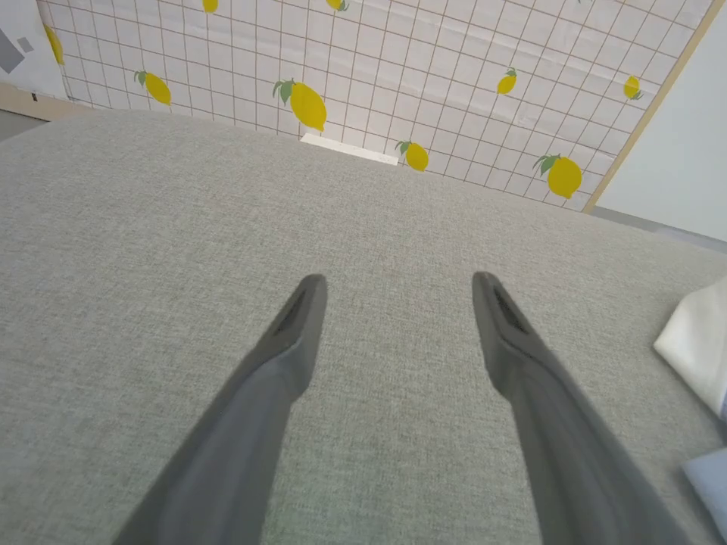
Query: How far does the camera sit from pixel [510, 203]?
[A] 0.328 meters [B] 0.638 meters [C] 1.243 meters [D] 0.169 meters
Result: [A] 0.328 meters
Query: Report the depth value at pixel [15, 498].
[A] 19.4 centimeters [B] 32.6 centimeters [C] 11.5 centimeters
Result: [C] 11.5 centimeters
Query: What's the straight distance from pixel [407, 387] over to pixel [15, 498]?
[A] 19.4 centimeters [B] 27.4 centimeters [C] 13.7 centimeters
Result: [C] 13.7 centimeters
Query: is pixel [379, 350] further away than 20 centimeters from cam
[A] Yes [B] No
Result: [B] No
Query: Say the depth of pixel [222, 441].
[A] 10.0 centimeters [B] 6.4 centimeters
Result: [B] 6.4 centimeters
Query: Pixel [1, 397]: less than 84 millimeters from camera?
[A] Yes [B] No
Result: [B] No
